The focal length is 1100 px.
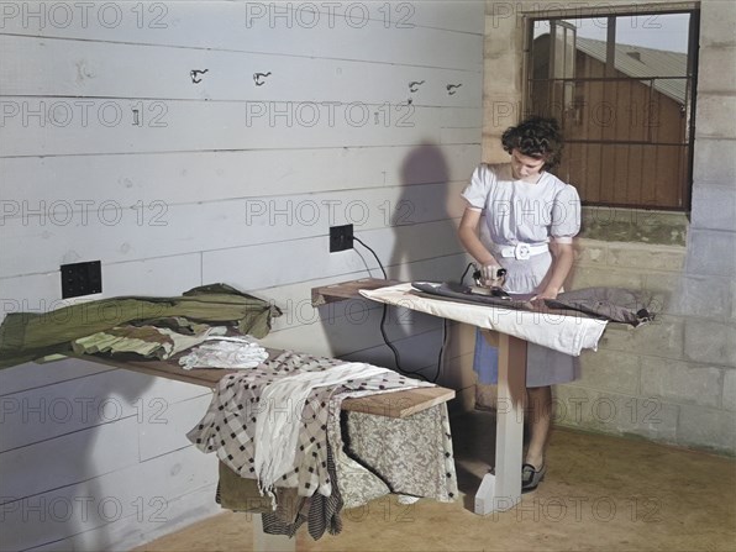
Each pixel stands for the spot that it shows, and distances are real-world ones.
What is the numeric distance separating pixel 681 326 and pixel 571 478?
861mm

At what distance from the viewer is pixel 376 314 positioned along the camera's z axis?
187 inches

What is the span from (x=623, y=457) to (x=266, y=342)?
173 centimetres

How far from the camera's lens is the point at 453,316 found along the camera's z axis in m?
3.88

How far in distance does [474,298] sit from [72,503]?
5.00 ft

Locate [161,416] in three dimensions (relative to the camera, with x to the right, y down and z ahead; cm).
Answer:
(-70, 48, 372)

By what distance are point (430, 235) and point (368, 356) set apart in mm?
656

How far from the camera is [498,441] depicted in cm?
416

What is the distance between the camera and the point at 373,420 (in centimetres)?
269

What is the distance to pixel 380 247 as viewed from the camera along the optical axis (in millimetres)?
4676

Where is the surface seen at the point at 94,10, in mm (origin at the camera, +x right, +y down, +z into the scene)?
(-834, -809, 3343)

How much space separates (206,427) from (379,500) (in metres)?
1.58

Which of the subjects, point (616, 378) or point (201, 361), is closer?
point (201, 361)

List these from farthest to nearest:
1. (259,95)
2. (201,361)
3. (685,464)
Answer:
(685,464), (259,95), (201,361)

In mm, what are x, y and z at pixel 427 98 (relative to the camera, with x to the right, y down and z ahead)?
(264, -784, 4836)

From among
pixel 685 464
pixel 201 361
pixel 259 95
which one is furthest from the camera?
pixel 685 464

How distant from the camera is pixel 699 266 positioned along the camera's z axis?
4.71m

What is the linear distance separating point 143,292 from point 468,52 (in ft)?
7.23

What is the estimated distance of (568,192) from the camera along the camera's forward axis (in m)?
4.22

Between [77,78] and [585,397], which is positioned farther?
[585,397]

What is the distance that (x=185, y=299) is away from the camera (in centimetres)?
360

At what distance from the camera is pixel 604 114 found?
4927mm

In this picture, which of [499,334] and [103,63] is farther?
[499,334]
